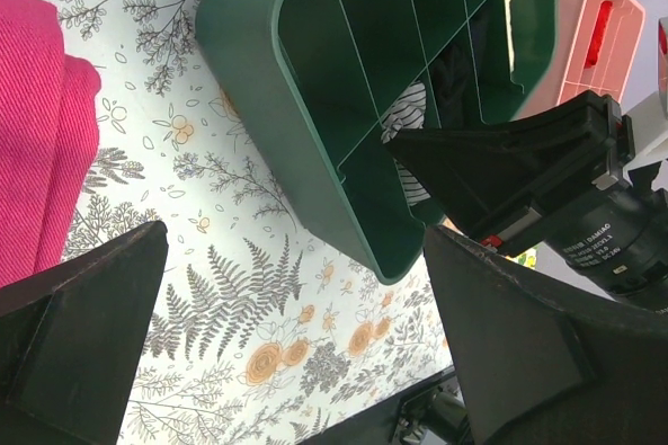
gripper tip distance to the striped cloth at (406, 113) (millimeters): 193
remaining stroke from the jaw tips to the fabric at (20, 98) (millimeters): 46
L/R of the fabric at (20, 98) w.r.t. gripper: left
